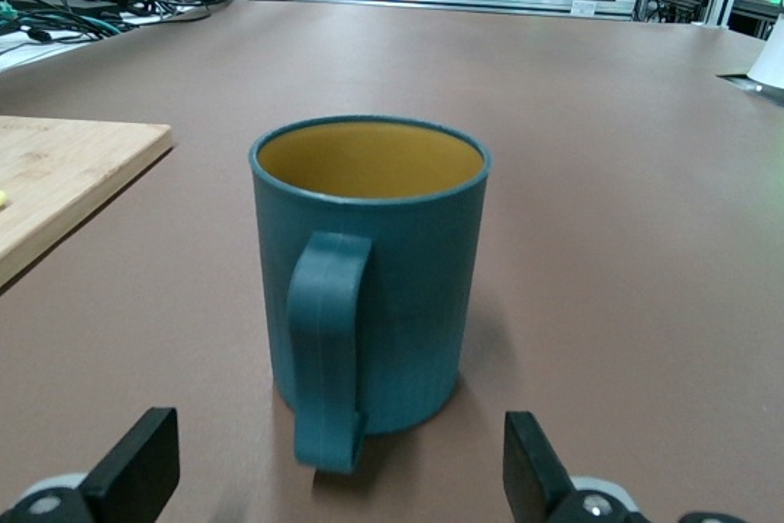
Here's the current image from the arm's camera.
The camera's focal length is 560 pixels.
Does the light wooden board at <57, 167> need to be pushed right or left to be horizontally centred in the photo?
Right.

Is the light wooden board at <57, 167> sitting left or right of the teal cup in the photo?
Left.

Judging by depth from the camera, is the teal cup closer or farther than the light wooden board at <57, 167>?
Closer.

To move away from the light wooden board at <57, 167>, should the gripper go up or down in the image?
Down.

